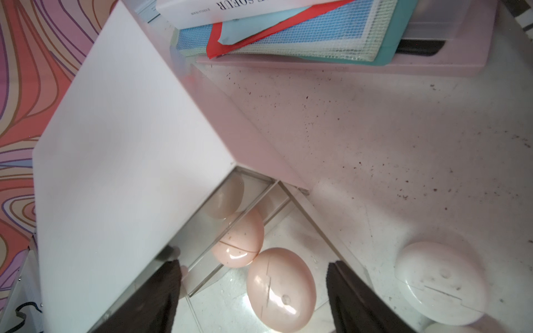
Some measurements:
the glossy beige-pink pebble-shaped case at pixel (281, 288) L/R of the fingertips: Right.
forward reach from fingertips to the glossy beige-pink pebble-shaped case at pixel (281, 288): 1.2 centimeters.
